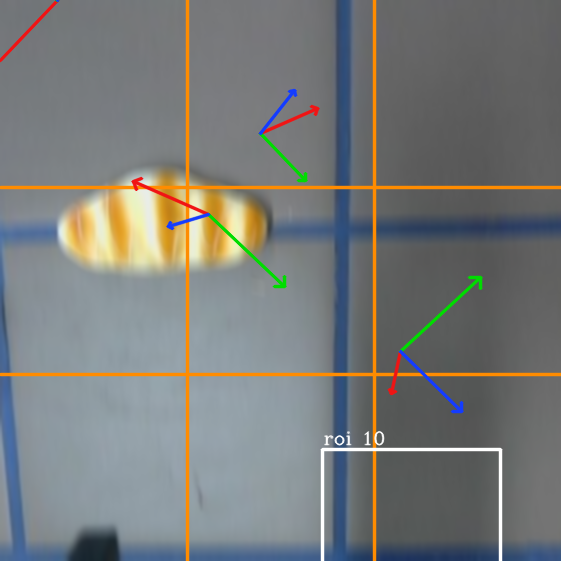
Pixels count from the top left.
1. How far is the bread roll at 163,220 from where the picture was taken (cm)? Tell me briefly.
The camera is 47.3 cm from the bread roll at 163,220.
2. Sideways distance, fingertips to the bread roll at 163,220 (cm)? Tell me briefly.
Approximately 10.0 cm to the left.
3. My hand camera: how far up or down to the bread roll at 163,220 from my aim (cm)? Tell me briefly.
The bread roll at 163,220 is 6.1 cm up.
